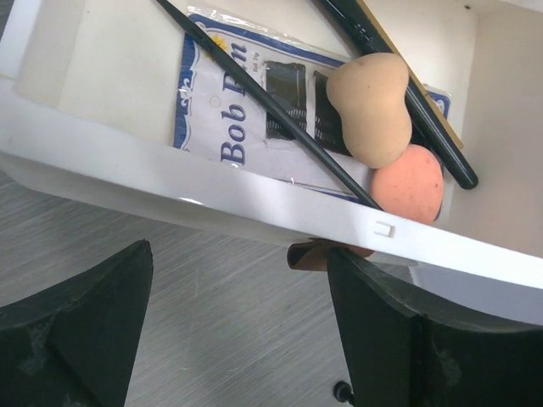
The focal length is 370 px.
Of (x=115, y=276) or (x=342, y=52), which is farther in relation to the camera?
(x=342, y=52)

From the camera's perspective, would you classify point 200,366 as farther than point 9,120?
Yes

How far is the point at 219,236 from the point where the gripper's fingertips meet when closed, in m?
0.210

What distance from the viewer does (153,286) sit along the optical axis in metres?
0.327

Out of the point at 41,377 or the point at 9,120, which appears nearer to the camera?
the point at 41,377

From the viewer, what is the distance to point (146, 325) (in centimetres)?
32.4

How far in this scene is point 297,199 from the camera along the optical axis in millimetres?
118

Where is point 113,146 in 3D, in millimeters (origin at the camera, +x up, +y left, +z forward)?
(16, 43, 98)

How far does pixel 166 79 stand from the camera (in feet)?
0.603

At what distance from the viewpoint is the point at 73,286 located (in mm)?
93

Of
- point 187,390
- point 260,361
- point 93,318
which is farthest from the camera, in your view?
point 260,361

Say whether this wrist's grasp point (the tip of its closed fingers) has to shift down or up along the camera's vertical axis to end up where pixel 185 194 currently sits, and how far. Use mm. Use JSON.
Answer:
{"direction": "up", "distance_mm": 23}

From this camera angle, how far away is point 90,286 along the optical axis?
0.093 m

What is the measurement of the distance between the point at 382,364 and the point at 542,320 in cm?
38.7

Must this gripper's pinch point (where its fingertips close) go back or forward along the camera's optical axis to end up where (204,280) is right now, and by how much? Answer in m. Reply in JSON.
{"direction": "forward", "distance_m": 0.199}

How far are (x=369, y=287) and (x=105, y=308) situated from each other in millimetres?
72

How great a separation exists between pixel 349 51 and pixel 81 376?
0.220 m

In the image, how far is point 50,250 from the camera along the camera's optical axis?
0.293m

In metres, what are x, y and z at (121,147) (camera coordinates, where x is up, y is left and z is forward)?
(0.016, 0.041, 0.098)

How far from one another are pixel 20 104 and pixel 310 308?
0.352m

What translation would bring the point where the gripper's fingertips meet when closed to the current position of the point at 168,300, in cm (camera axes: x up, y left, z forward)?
(-7.0, 8.2, 18.4)

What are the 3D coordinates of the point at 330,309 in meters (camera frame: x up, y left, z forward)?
(-0.116, -0.064, 0.407)

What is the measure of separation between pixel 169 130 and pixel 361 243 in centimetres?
10.9

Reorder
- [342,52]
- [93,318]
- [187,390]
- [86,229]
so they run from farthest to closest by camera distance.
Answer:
[187,390] > [86,229] > [342,52] > [93,318]

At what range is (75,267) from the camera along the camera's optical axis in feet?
0.986

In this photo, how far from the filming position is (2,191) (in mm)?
279

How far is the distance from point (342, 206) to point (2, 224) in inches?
11.24
